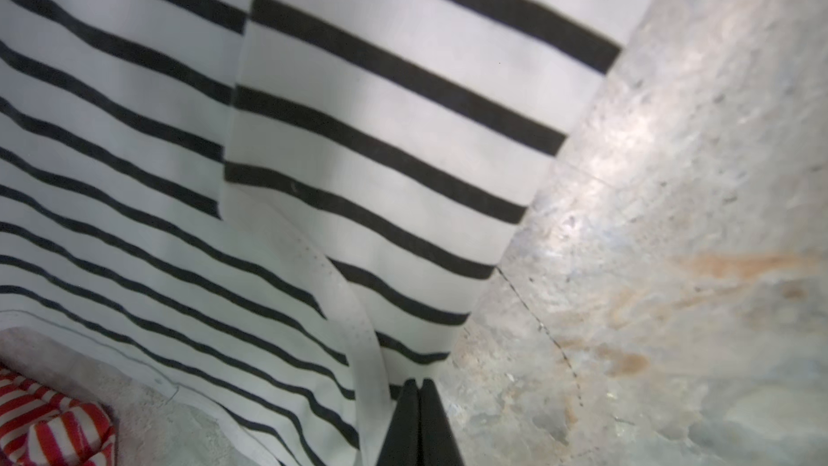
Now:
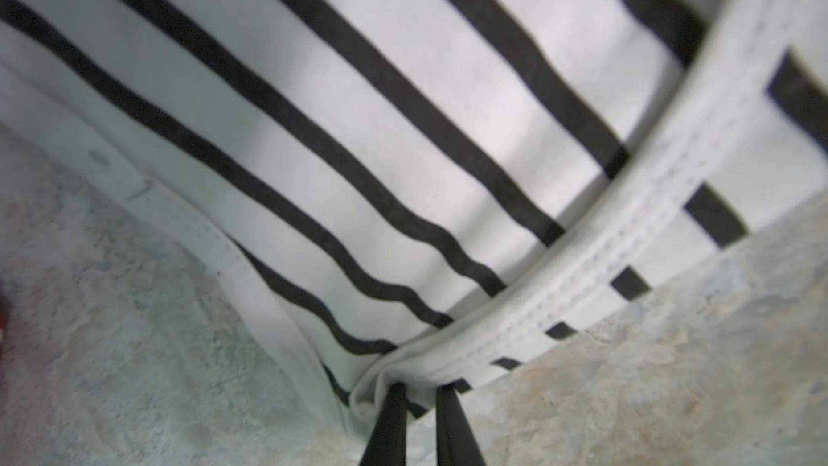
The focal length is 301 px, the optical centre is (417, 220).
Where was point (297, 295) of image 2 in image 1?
[237, 416]
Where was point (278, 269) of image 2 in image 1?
[225, 404]
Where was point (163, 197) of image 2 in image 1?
[172, 375]
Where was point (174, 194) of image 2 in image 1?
[177, 372]
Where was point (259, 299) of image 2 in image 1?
[221, 418]
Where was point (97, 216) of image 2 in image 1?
[150, 381]
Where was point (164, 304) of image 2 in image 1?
[184, 418]
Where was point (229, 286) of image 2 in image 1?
[207, 412]
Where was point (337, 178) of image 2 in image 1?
[235, 368]
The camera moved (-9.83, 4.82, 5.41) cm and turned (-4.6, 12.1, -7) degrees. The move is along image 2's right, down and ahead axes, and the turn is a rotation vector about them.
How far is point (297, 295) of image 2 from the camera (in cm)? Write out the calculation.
In image 1: (237, 416)
Lens distortion: small, but non-square pixels can throw off triangulation
Depth by eye ≈ 7.9 cm
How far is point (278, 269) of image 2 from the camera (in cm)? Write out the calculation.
In image 1: (225, 404)
Lens distortion: small, but non-square pixels can throw off triangulation
Depth by eye ≈ 7.6 cm
